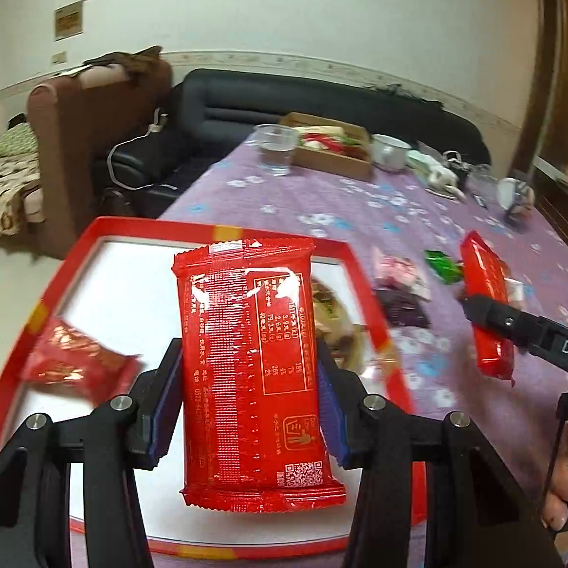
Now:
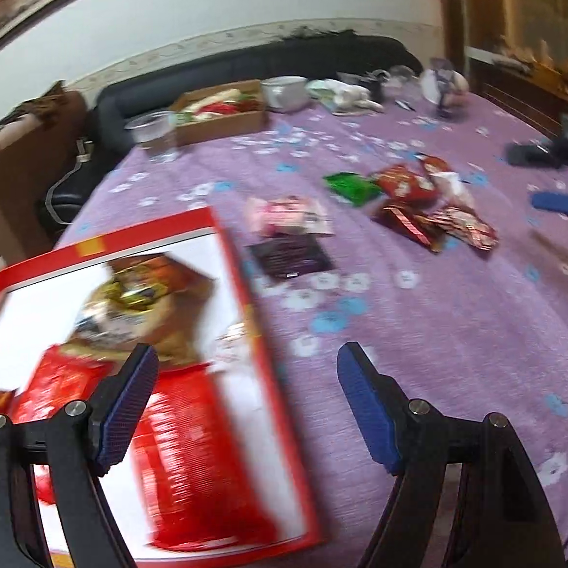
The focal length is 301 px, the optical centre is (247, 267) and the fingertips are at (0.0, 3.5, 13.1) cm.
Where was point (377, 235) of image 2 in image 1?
[458, 312]
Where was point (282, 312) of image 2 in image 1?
[397, 351]
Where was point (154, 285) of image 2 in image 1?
[326, 299]
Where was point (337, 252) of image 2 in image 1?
[431, 316]
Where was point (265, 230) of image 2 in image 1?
[384, 280]
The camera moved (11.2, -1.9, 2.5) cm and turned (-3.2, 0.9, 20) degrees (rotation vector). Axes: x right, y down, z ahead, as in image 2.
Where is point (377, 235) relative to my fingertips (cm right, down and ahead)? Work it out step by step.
Match in image 1: (458, 312)
Lens distortion: too large to triangulate
Depth ≈ 24.1 cm
Right of the camera ≈ 11.2 cm
Down from the camera ≈ -2.7 cm
From the fingertips = (right, down, depth) − fingertips = (11.2, -2.7, 24.1) − (0.0, 3.5, 13.1) = (11.2, -6.2, 11.0) cm
Between the fingers? no
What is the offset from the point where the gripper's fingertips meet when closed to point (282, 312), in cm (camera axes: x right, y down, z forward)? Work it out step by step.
Match in image 1: (397, 351)
Lens distortion: too large to triangulate
Depth ≈ 20.3 cm
Right of the camera = (x − centre x) × depth / focal length = (282 − 247) × 20.3 / 301 = 2.4 cm
Down from the camera = (y − centre y) × depth / focal length = (312 − 267) × 20.3 / 301 = 3.0 cm
From the fingertips = (right, down, depth) − fingertips = (2.4, 3.0, 20.3) − (0.0, 3.5, 13.1) = (2.4, -0.5, 7.2) cm
Between the fingers? no
